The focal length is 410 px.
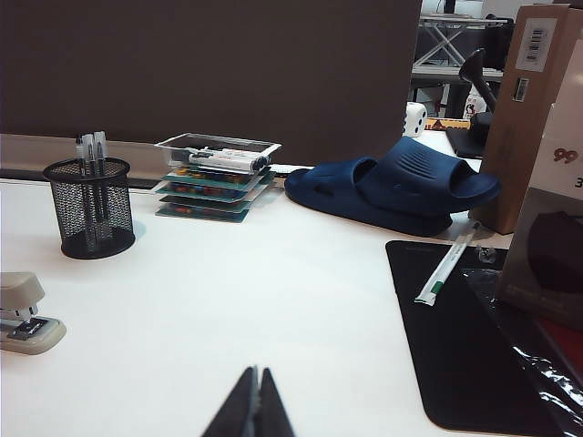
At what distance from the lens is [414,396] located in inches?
12.41

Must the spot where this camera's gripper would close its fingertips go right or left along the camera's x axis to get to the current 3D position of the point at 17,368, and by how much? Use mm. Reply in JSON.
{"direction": "left", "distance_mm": 210}

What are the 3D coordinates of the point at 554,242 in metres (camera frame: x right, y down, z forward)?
(0.228, 0.023, 0.369)

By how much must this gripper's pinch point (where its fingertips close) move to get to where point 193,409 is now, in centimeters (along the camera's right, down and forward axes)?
(-6.5, 10.0, 20.1)

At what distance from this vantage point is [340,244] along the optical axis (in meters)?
0.543

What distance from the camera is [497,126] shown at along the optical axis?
22.51 inches

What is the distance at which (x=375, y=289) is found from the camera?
448mm

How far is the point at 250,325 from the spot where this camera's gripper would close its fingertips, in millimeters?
298

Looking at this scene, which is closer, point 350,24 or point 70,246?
point 70,246

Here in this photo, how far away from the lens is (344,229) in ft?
1.910

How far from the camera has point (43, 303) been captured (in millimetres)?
403

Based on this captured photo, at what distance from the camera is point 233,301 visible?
417 mm

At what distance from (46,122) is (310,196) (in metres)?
0.544

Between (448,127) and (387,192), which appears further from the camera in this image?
(448,127)

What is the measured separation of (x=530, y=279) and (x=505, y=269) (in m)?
0.024

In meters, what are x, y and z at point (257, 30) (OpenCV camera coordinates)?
(-0.066, -0.312, 0.694)

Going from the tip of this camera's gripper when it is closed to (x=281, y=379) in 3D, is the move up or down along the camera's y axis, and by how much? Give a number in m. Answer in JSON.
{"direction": "down", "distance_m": 0.090}

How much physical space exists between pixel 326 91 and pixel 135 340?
1.715 ft

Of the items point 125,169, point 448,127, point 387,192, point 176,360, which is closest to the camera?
point 176,360

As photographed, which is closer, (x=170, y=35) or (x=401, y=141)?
(x=401, y=141)

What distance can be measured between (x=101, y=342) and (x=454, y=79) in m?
3.668

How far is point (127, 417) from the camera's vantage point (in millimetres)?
289

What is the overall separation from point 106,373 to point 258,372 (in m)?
0.118

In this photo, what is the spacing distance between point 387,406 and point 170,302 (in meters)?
0.226

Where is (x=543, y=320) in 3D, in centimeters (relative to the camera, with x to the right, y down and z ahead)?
(23.4, 9.8, 39.5)

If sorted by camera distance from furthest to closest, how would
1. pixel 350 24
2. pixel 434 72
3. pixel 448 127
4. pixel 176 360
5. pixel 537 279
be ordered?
pixel 434 72 → pixel 448 127 → pixel 350 24 → pixel 537 279 → pixel 176 360

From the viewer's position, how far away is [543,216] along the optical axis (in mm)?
369
